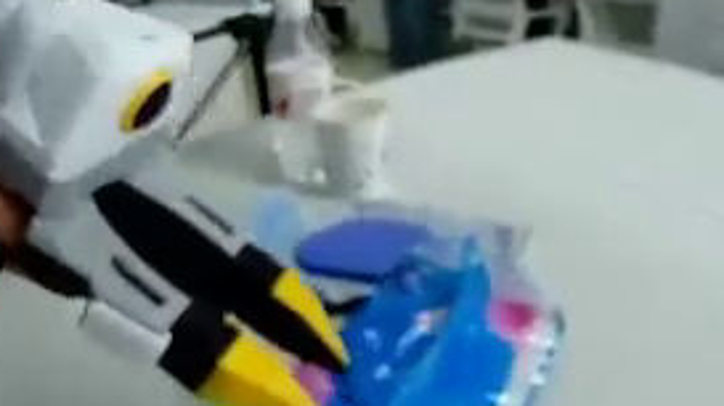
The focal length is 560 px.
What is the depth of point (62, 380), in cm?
32.6
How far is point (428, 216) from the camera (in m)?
0.433
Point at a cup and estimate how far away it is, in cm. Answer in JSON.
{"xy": [348, 126], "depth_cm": 43.9}
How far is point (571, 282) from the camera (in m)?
0.364
